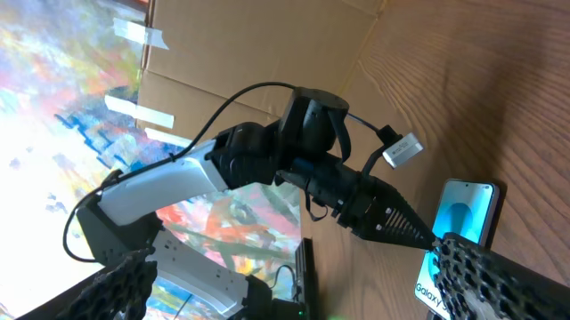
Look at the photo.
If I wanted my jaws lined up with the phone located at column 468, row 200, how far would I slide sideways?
About 19.7 centimetres right, I think.

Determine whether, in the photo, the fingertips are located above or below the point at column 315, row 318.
The fingertips appear above the point at column 315, row 318 in the photo.

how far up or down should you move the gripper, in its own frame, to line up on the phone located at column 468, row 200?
Move the gripper 9.7 centimetres down.

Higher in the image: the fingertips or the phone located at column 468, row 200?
In the image, the phone located at column 468, row 200 appears higher than the fingertips.

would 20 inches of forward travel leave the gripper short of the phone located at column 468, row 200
Nope

